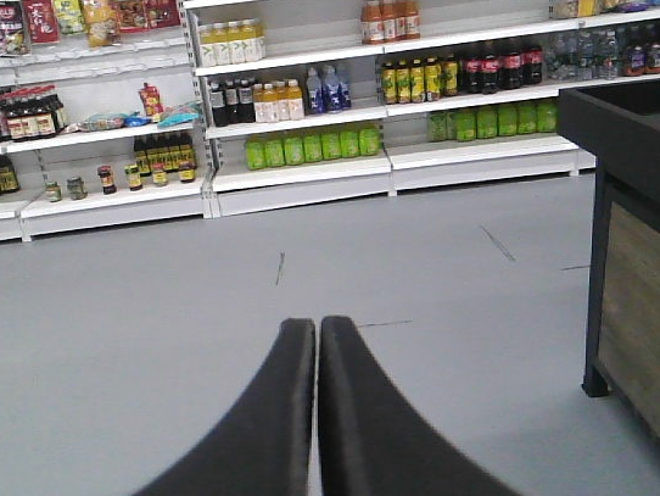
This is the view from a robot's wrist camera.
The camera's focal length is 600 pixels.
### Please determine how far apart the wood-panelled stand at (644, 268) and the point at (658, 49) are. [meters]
Around 2.10 m

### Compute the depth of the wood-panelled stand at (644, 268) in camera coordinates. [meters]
Around 1.19 m

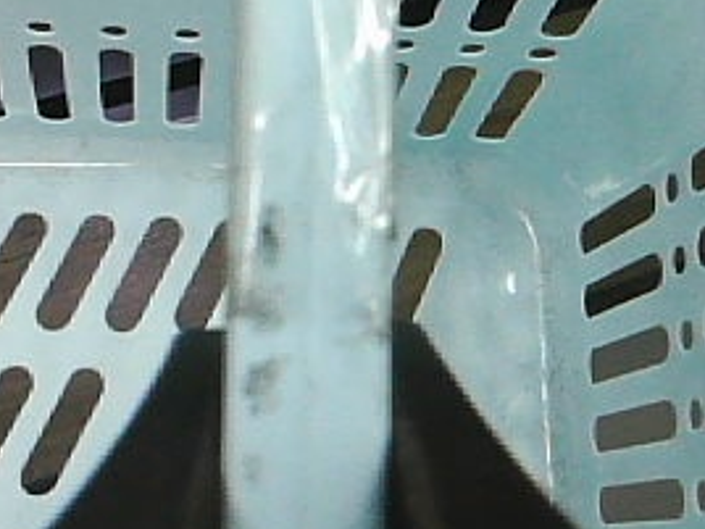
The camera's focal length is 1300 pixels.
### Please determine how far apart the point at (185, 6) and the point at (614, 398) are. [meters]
Around 0.13 m

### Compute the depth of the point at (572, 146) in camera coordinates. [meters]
Around 0.32 m

